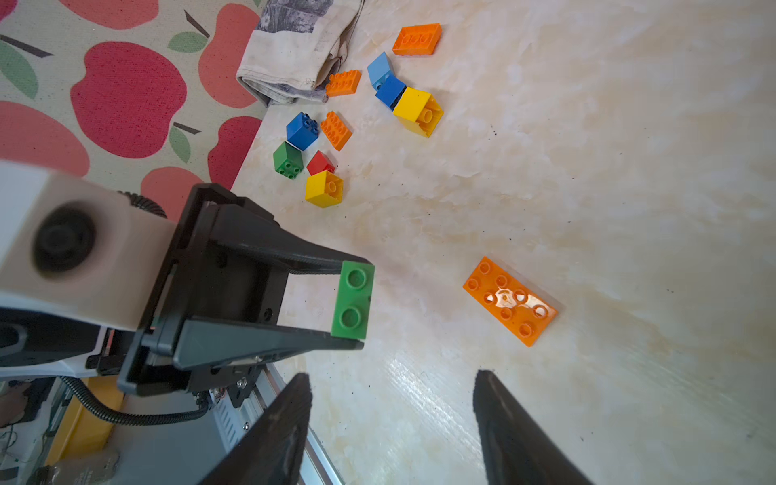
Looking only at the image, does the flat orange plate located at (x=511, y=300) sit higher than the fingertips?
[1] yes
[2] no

[1]

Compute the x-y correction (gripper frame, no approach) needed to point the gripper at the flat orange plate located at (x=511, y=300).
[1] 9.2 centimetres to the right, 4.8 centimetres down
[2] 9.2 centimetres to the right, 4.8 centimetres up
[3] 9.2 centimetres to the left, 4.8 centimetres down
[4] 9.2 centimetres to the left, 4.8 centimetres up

[1]

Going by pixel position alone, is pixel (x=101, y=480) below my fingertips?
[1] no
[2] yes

[2]

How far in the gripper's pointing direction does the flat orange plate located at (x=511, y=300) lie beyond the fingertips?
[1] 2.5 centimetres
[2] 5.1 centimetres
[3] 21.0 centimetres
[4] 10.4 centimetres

[4]

